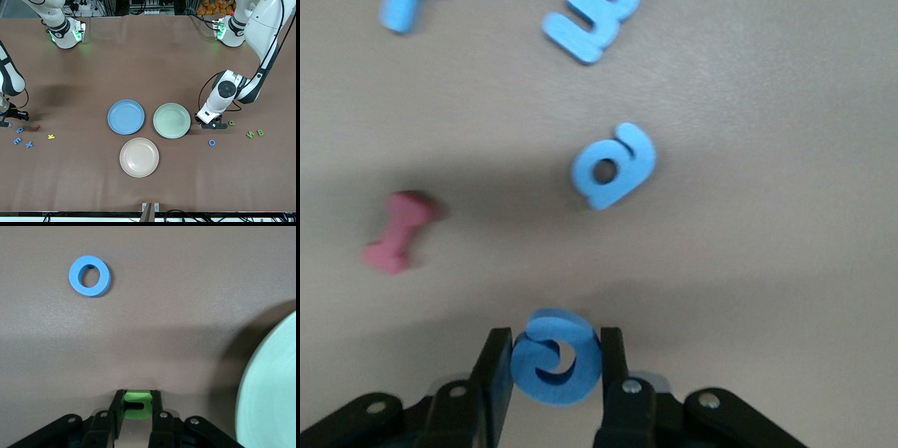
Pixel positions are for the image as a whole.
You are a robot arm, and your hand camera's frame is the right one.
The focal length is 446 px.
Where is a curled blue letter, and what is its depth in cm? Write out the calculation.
Position in the image: (555, 358)
Opposite edges: (547, 404), (568, 311)
Apparent size = sqrt((568 - 547)**2 + (404 - 311)**2) = 95 px
Physical size ~ 3.2 cm
Depth = focal length * physical size / apparent size = 446 * 3.2 / 95 = 15.0 cm
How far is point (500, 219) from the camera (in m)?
0.182
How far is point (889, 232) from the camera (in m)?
0.183
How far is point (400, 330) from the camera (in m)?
0.187
